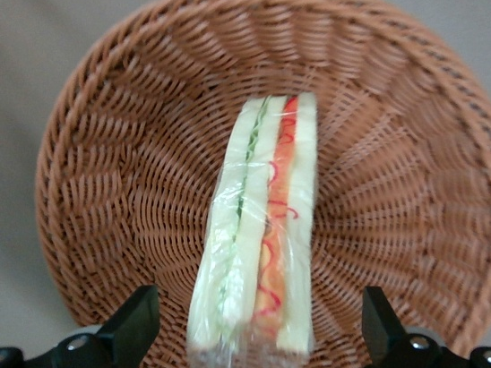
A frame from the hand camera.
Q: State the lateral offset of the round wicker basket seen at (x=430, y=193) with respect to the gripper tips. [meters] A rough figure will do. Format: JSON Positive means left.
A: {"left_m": -0.11}
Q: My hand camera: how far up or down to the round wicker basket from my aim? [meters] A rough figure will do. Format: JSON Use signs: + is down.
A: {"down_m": -0.03}
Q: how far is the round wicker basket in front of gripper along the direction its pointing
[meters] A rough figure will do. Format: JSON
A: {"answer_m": 0.08}
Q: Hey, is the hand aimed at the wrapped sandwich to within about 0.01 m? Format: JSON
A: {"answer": false}
